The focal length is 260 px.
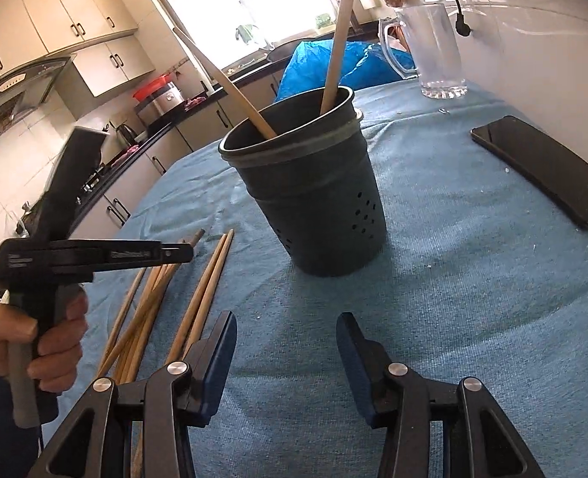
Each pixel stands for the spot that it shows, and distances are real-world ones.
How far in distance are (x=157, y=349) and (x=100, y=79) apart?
189.7 centimetres

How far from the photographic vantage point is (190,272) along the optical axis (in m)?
0.242

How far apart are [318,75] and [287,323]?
2.382 feet

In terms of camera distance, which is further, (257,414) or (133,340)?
(133,340)

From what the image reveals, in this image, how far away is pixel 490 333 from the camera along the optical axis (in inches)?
3.94

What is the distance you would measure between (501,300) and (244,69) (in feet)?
6.794

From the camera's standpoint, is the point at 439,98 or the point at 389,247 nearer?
the point at 389,247

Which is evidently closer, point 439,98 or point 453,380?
point 453,380

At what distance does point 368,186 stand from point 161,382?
5.34 inches

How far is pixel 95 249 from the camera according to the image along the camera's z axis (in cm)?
12.2

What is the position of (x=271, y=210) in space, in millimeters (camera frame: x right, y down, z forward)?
(-12, -16, 145)

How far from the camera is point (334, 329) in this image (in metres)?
0.144

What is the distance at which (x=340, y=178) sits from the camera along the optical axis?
126 millimetres

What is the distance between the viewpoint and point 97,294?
0.307 meters

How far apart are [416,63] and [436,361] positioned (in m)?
0.404

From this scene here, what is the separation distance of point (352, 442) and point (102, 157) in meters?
2.031

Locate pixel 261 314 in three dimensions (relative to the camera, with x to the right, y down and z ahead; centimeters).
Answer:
(-2.2, 5.1, 17.3)

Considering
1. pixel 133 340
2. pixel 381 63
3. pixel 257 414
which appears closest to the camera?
pixel 257 414

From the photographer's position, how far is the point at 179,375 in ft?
0.230

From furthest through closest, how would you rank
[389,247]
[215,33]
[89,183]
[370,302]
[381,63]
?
[215,33]
[89,183]
[381,63]
[389,247]
[370,302]

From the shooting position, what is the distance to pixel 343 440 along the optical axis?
95 millimetres

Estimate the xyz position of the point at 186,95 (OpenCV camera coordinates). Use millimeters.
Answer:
(-874, -1198, 1800)

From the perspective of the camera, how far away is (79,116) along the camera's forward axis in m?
1.204
